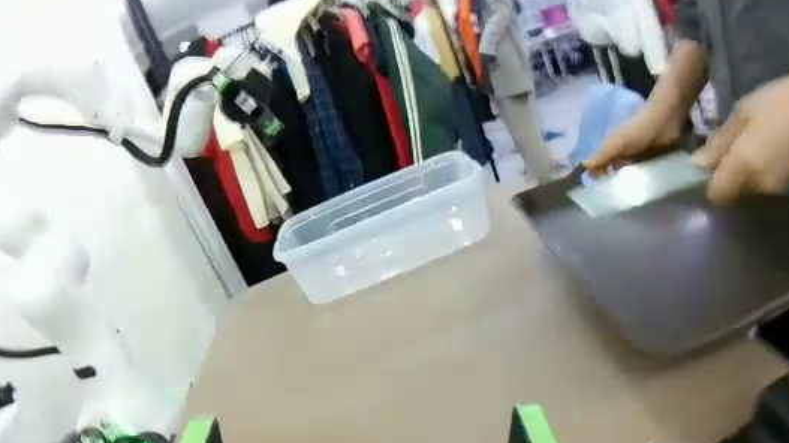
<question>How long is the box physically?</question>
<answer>Best guess, 299 mm.</answer>
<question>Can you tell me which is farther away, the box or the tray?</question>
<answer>the box</answer>
